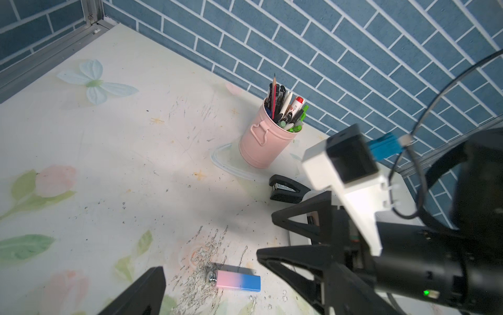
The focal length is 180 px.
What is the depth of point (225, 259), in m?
0.28
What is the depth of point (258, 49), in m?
0.49
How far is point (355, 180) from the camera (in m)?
0.12
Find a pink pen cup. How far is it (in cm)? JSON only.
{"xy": [264, 140], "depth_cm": 34.3}
